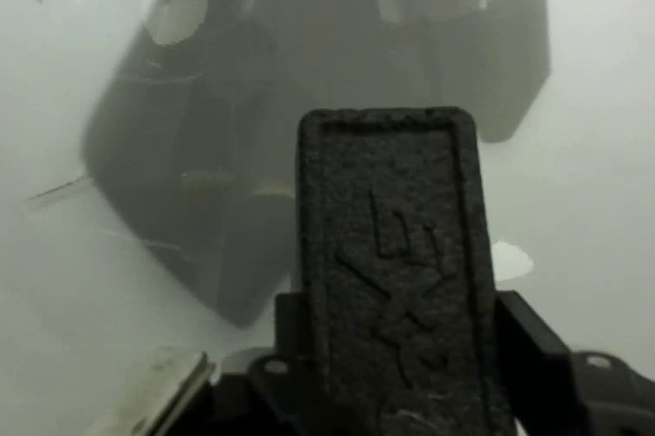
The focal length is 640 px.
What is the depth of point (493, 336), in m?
0.147
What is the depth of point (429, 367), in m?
0.144
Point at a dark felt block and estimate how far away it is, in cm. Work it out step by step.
Pixel: (393, 228)
Endpoints: (309, 302), (492, 277)
Span in the image = sqrt((492 - 309)^2 + (302 - 277)^2) = 185 px
True span: about 4.4 cm
Distance = focal length * true span / span in the image = 640 * 4.4 / 185 = 15.2 cm
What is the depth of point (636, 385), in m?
0.126
